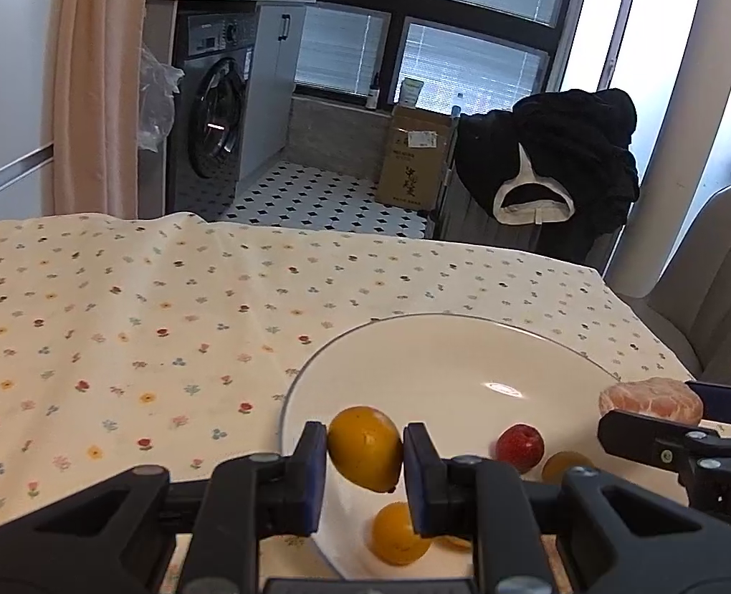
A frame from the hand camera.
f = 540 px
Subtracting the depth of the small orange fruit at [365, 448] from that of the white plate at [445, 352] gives 0.152m.
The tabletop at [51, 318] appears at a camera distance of 0.291m.
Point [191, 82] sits 1.469m from the camera.
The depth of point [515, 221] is 1.126m.
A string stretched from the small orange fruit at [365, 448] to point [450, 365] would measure 0.157m.
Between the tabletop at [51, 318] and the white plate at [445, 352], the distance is 0.241m.
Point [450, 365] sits 0.295m from the camera.
